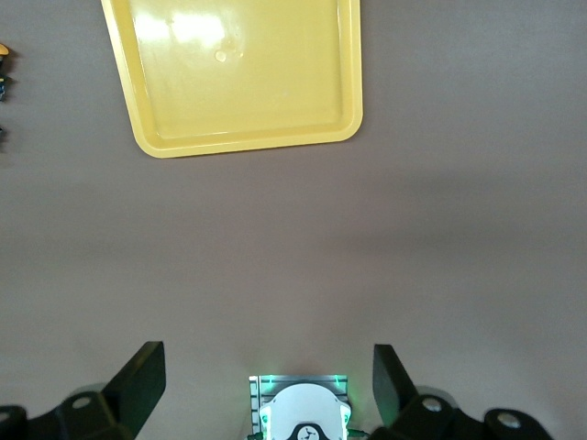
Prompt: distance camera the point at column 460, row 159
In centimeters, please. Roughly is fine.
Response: About 56cm

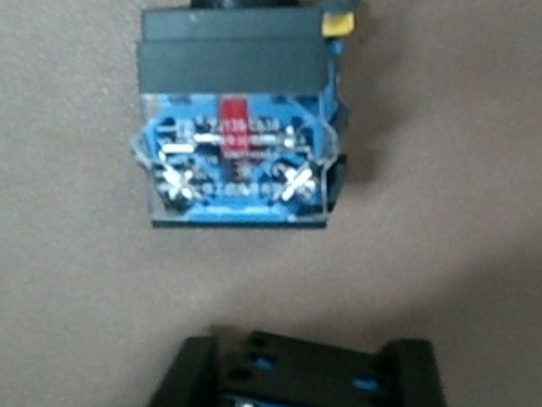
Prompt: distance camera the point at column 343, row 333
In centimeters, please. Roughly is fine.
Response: About 16cm

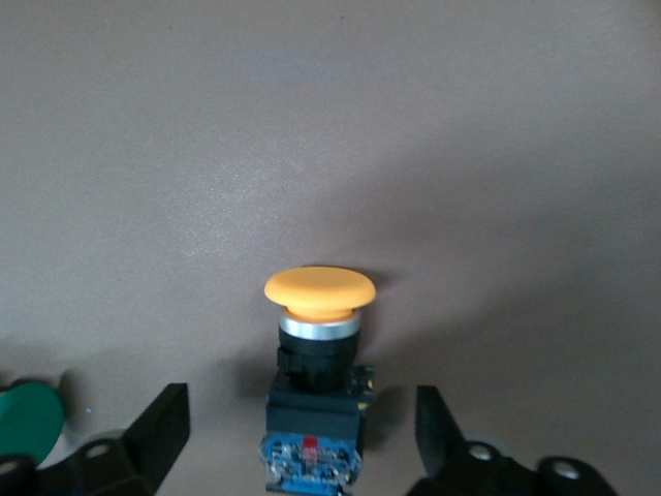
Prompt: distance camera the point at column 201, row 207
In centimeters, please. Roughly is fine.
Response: About 17cm

